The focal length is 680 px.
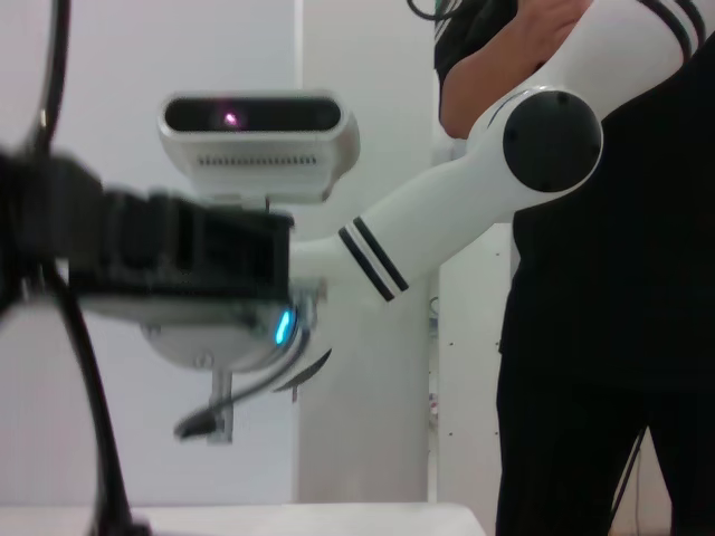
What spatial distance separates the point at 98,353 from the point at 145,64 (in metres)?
0.326

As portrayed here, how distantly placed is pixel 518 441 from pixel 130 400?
549 millimetres

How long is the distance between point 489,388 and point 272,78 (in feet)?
4.214

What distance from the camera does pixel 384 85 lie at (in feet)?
6.225

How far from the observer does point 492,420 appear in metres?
1.841

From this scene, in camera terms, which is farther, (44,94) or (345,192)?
(345,192)

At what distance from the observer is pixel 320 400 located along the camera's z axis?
1.771 meters

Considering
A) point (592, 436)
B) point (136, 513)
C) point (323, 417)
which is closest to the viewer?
point (136, 513)

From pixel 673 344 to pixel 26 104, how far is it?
786 millimetres

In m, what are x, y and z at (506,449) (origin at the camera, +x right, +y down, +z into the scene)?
(0.232, 0.265, 1.014)

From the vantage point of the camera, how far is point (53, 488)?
750 mm

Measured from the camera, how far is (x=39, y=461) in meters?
0.749

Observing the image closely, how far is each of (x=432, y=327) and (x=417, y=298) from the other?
95 millimetres

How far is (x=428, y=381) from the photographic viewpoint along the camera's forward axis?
1.924m

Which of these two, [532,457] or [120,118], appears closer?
[120,118]

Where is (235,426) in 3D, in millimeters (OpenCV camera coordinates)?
(-129, 175, 766)

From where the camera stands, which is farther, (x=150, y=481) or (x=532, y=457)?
(x=532, y=457)

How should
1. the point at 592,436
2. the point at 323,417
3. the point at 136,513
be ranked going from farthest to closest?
the point at 323,417 > the point at 592,436 > the point at 136,513

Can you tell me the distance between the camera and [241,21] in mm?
776

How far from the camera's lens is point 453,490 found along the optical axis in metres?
1.840

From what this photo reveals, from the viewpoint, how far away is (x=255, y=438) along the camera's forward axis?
2.520 ft

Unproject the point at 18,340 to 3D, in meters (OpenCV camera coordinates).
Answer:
(-0.361, 0.076, 0.749)

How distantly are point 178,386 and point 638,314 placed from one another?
54.8cm
